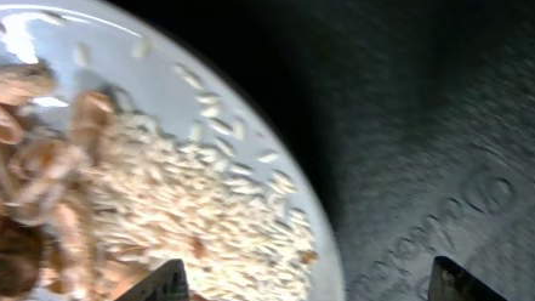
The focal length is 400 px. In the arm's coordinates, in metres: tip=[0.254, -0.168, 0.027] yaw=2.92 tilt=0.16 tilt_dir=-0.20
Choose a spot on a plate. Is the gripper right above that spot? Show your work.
Plate: pixel (4, 17)
Going straight down, the gripper lands at: (318, 232)
Error right in the picture ≈ -0.090 m
Error up in the picture ≈ 0.055 m
Picture right, in the arm's axes = (cos(yaw), sin(yaw)) = (cos(2.92), sin(2.92)) = (-0.976, 0.220)
Picture up, in the arm's axes = (-sin(yaw), cos(yaw)) = (-0.220, -0.976)
Move = error right · picture right + error up · picture up = -0.090 · (-0.976, 0.220) + 0.055 · (-0.220, -0.976) = (0.076, -0.073) m
Goal = tip + move = (0.254, -0.168) + (0.076, -0.073) = (0.330, -0.241) m
Length of the move = √(0.076² + (-0.073)²) = 0.105 m
Lined up (within 0.02 m)? 0.105 ≥ 0.02, so no
